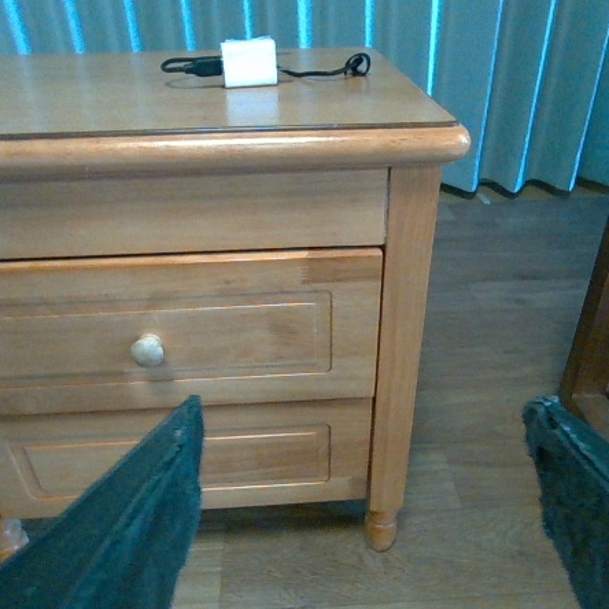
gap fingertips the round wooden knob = 35.5 cm
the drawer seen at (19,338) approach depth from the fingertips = 27.6 cm
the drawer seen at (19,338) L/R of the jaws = Left
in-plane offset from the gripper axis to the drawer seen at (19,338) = 24.1 cm left, 18.2 cm down
